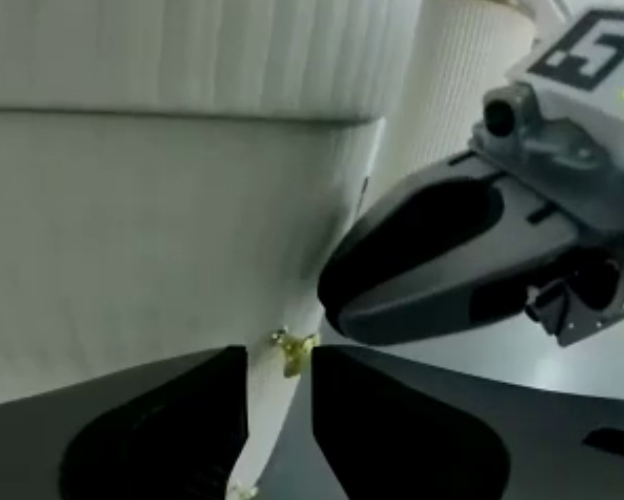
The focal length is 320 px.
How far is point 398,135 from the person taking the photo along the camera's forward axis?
707 millimetres

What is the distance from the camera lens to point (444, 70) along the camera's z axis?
58.1 centimetres

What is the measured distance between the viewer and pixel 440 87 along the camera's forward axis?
0.60 metres

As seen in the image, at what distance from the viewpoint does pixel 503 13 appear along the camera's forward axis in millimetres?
491

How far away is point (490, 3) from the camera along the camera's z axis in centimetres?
48.3

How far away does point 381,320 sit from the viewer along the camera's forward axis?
12.7 centimetres

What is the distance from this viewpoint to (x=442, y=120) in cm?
63.5

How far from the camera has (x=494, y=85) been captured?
0.57 m

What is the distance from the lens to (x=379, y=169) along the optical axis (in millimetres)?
786
